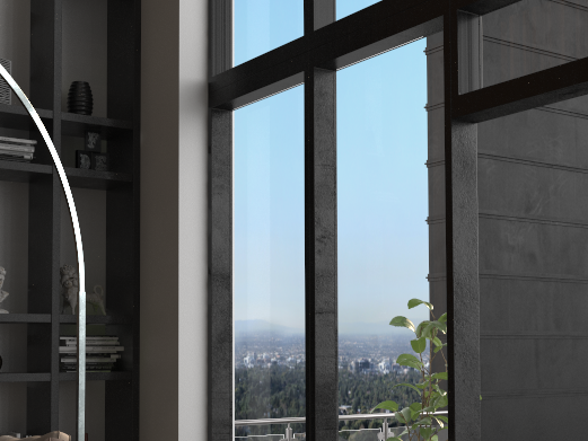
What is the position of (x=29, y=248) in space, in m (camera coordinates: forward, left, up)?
(5.14, 1.38, -0.15)

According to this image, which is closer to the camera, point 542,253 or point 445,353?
point 445,353

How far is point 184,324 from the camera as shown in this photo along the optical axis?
4.80 meters

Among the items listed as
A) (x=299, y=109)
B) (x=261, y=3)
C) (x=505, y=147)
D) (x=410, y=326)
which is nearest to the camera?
(x=410, y=326)

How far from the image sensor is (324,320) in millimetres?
4179

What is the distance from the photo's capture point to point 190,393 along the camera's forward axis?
4.77 metres

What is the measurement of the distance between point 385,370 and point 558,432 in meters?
3.70

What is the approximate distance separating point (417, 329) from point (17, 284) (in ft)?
7.64

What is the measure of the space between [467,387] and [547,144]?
4.25 m

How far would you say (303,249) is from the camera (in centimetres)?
444

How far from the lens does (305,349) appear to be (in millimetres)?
4194

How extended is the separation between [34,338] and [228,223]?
1.17 metres

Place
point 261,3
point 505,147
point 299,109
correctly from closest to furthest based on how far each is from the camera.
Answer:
1. point 299,109
2. point 261,3
3. point 505,147

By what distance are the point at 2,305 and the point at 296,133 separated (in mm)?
1799

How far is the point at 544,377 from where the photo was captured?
23.4 ft

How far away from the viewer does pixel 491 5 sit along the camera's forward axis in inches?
140

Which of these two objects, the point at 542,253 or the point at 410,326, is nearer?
the point at 410,326

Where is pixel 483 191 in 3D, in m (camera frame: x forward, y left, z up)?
(6.95, -1.32, 0.20)

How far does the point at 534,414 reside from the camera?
7020mm

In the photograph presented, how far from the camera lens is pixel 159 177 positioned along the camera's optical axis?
199 inches

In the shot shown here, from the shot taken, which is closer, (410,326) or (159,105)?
(410,326)

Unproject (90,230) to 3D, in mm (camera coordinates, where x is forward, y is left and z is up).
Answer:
(5386, 1112, -58)

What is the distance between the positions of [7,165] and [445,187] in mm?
2302
